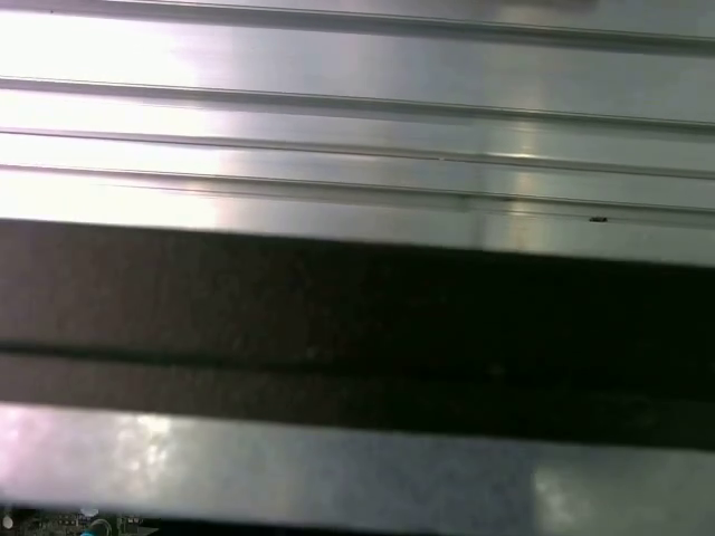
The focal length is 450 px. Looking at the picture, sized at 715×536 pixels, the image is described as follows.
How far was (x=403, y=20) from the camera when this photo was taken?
20.2 cm

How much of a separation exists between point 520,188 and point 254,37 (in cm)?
14.2

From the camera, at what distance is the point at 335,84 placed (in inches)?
8.01

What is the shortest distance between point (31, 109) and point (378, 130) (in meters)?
0.164

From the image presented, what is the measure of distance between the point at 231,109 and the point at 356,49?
64mm

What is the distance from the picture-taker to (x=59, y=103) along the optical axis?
207 mm

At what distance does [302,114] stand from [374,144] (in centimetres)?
3.7

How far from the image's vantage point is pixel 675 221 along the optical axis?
0.209 metres

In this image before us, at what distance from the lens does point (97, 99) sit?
8.14 inches

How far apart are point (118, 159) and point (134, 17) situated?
66mm

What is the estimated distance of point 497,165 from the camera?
0.685 ft

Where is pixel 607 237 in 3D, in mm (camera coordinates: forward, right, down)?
(210, 120, -17)

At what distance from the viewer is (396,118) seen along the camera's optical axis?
0.675 ft

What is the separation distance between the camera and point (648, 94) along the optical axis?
204 mm

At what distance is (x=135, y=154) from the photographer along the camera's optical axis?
20.9 cm

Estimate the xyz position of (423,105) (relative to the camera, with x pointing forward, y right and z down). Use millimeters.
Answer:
(204, 32, -77)

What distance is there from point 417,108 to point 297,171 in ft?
0.206

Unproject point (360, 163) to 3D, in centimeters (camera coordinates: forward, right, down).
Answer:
(21.0, 0.2, -5.2)
